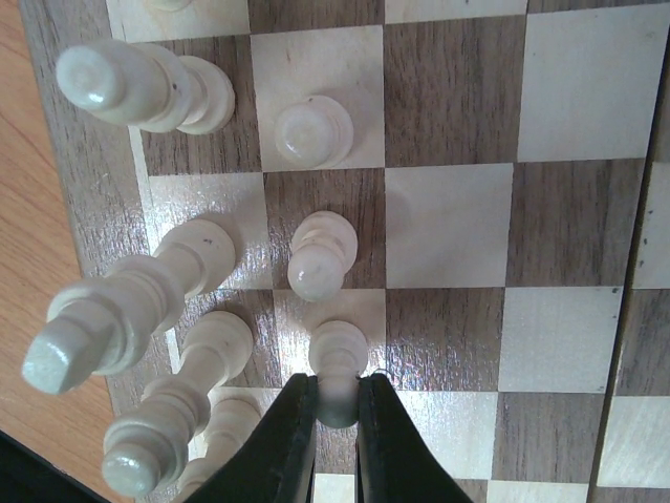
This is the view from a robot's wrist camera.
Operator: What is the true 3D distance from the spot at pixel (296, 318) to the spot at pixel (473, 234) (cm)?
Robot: 5.1 cm
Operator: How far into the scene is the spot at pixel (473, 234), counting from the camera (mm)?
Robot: 100 mm
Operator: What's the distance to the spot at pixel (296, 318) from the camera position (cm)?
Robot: 11.1 cm
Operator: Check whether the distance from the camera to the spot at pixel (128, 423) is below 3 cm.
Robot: nope
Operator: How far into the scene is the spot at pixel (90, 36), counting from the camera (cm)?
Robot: 9.5 cm
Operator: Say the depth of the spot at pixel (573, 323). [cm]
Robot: 10.4 cm
